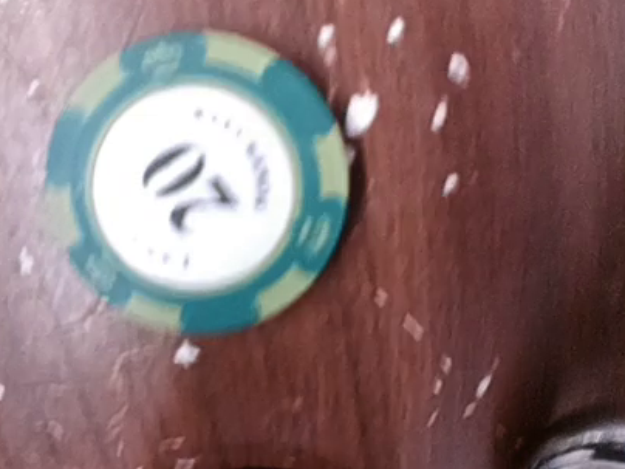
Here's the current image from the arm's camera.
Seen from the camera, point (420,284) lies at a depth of 78 millimetres.
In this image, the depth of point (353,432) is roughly 85 millimetres.
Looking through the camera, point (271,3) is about 65 millimetres away.
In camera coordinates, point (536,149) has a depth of 74 millimetres.
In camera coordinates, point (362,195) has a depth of 74 millimetres.
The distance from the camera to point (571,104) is 72 millimetres.
